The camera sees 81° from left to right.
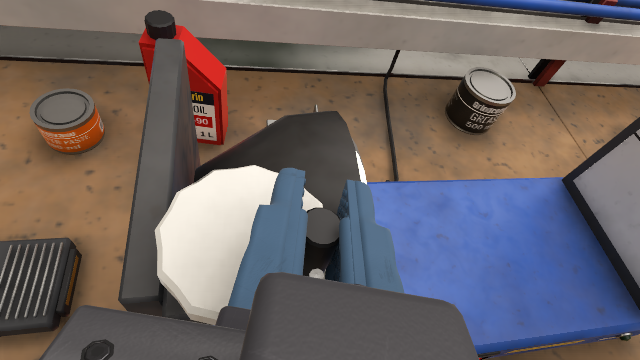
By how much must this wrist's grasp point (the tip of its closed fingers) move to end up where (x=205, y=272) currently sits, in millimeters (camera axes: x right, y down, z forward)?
(-47, 29, -4)

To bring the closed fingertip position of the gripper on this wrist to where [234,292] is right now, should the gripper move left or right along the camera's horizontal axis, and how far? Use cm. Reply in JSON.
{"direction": "left", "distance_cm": 2.0}

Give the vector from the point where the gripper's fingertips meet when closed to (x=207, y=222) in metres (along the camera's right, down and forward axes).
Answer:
(-0.050, 0.009, 0.008)

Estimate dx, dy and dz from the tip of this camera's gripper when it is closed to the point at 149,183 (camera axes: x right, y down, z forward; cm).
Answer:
(-9.6, -0.8, 5.3)

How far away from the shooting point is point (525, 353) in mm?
524

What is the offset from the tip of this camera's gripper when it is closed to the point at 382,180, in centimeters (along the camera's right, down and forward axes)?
(11.0, -0.9, 49.5)

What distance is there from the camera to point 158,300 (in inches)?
7.05

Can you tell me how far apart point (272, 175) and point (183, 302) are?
7.1 centimetres

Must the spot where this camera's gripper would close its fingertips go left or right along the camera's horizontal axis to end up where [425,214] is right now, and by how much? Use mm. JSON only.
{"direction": "right", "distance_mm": 146}

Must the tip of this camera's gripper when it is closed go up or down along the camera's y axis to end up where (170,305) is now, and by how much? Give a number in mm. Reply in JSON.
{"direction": "down", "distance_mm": 50}

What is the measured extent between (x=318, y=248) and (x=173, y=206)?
0.256ft

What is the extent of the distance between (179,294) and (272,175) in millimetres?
69

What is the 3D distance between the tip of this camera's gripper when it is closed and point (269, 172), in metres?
0.041

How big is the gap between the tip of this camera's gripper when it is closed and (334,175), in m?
0.101

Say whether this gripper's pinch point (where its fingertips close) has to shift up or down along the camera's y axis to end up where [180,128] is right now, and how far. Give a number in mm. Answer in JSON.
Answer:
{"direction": "up", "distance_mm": 45}

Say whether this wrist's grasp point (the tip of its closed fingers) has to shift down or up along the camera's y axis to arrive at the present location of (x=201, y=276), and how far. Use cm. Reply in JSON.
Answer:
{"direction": "down", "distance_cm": 3.0}

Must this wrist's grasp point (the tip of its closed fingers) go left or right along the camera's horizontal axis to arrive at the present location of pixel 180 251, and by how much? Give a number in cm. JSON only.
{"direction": "left", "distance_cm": 5.8}

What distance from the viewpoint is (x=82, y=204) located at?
0.531 m

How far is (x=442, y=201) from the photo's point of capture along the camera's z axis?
53.6cm

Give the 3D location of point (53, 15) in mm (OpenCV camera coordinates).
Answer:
(-399, -246, 559)
